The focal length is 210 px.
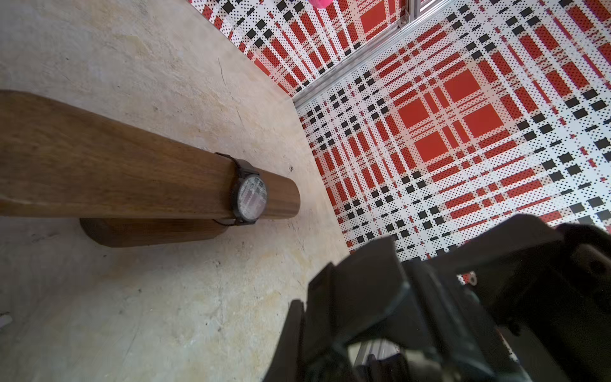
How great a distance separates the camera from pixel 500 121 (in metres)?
0.596

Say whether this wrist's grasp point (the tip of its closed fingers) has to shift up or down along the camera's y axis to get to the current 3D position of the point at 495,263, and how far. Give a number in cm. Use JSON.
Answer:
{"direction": "up", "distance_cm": 1.9}

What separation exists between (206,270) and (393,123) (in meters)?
0.678

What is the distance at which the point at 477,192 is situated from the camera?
1.983 ft

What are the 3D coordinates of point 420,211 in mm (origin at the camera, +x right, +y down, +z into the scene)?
(344, 66, 659)

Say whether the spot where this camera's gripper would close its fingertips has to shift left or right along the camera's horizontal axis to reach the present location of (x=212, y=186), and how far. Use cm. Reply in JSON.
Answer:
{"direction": "left", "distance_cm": 7.3}

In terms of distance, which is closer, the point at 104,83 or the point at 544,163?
the point at 104,83

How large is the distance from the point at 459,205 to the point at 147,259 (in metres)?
0.720

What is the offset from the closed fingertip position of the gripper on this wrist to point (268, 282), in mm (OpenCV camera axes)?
(-56, 71, 202)

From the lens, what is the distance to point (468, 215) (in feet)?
1.999

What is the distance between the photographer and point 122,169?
0.113 meters

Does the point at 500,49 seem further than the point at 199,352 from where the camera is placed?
Yes

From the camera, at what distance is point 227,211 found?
0.175 meters

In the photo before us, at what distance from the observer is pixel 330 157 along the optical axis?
2.579ft

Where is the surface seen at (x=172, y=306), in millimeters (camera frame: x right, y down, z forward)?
(-117, 95, 184)

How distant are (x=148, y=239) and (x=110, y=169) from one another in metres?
0.096

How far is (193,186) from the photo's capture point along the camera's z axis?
0.148 meters

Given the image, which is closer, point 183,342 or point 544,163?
point 183,342

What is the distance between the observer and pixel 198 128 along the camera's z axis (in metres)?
0.299

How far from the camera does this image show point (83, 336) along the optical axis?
0.443 feet

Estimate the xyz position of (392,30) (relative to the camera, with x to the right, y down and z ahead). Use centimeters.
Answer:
(27.2, -48.1, 69.5)

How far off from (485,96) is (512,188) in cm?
25.2

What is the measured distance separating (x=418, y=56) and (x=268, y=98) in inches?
19.80

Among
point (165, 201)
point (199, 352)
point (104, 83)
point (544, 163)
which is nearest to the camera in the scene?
point (165, 201)

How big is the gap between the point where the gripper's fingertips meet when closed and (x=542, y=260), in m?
0.108

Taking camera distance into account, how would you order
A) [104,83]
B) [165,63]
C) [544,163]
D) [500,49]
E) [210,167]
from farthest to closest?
[500,49] > [544,163] > [165,63] > [104,83] > [210,167]

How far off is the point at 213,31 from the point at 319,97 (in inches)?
17.18
